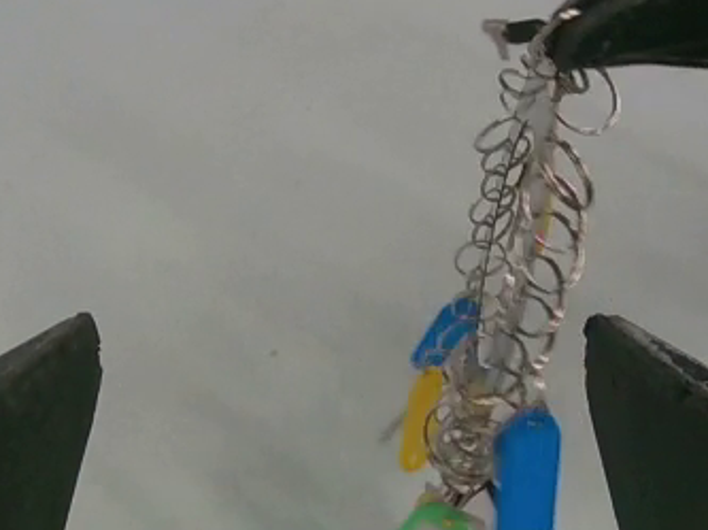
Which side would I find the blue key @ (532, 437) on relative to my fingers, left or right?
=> right
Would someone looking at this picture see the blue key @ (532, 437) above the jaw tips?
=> no
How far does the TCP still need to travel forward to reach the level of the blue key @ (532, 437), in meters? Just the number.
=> 0.041
